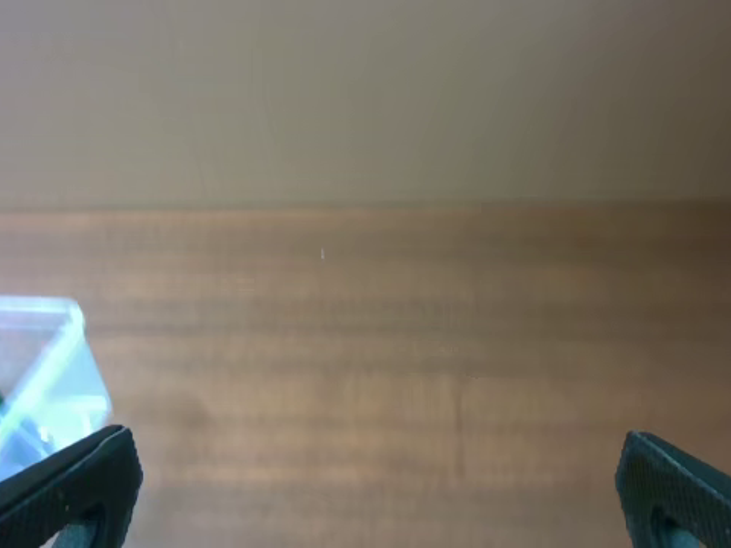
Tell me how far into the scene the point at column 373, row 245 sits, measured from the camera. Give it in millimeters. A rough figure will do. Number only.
578

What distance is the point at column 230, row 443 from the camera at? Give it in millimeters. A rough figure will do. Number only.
374

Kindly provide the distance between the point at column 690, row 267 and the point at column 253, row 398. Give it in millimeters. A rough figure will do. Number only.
477

